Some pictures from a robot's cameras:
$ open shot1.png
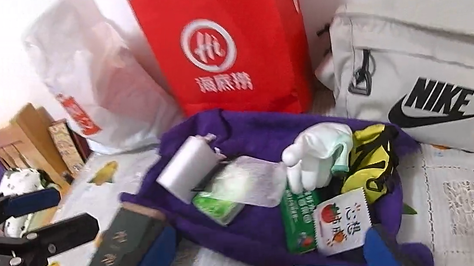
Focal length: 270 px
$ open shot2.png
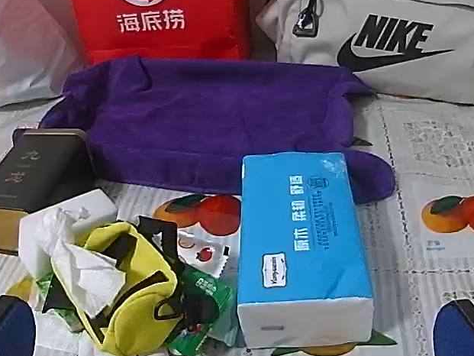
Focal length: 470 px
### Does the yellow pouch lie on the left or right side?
left

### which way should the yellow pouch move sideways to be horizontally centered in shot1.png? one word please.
left

